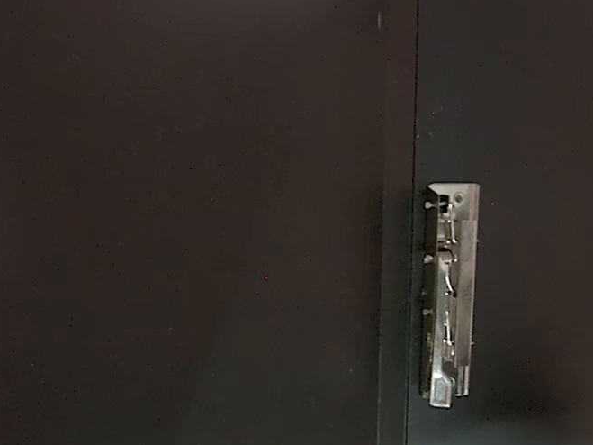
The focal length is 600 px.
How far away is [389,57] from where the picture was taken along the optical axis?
286 mm

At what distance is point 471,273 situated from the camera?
0.31m

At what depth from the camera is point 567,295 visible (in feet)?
1.09

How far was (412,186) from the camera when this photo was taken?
0.969 ft

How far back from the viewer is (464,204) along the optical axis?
0.990 ft

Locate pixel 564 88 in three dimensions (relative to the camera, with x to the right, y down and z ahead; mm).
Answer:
(134, -62, 323)

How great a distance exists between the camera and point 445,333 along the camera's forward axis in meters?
0.30

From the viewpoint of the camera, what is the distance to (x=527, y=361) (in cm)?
32.7

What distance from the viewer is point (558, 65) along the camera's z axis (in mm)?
321

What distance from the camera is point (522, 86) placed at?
313mm

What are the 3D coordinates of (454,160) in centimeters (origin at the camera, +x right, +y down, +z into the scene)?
(7.5, -2.7, 30.2)
